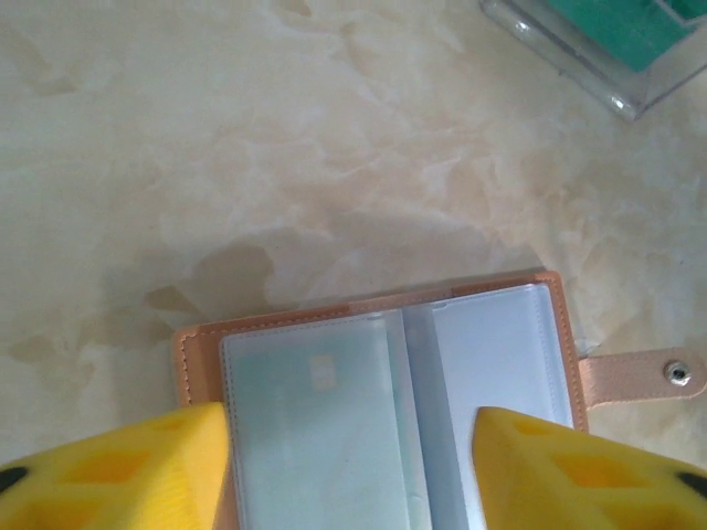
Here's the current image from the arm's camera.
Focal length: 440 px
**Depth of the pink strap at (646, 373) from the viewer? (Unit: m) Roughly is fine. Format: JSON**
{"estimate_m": 0.19}

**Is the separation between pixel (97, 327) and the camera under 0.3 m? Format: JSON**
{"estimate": true}

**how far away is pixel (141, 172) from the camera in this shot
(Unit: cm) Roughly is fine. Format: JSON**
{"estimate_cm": 13}

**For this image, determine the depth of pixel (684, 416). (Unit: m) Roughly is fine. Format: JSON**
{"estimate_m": 0.22}

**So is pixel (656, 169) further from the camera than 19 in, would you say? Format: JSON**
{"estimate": false}

